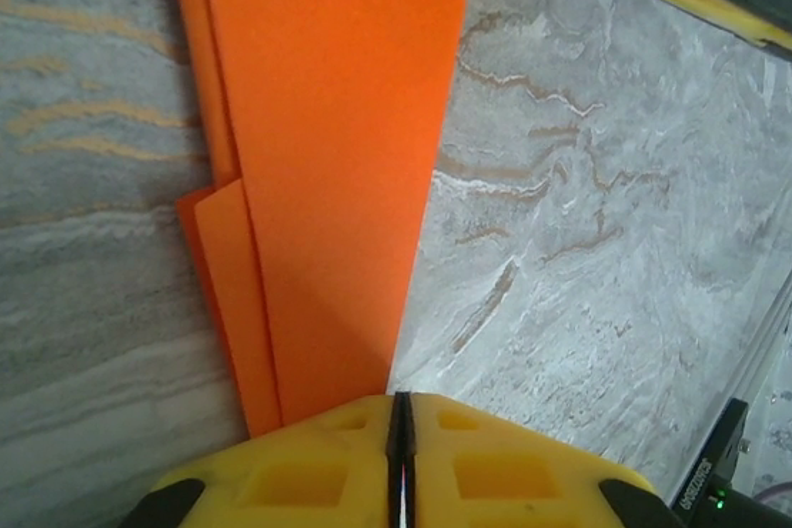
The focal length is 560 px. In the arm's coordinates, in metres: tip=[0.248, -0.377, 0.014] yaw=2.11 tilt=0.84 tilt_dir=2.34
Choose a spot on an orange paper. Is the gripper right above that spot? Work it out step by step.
Orange paper: pixel (334, 127)
Going straight down, the gripper lands at: (379, 412)
Error right in the picture: about -0.012 m
Error up in the picture: about 0.050 m
Picture right, in the arm's axes = (cos(yaw), sin(yaw)) = (cos(2.11), sin(2.11)) = (-0.513, 0.858)
Picture up, in the arm's axes = (-sin(yaw), cos(yaw)) = (-0.858, -0.513)
Move = error right * picture right + error up * picture up = -0.012 * (-0.513, 0.858) + 0.050 * (-0.858, -0.513) = (-0.037, -0.036) m
New position = tip + move = (0.248, -0.377) + (-0.037, -0.036) = (0.211, -0.413) m
Distance to move = sqrt((-0.037)^2 + (-0.036)^2) = 0.052 m
Lined up (within 0.02 m)? 0.052 >= 0.02, so no
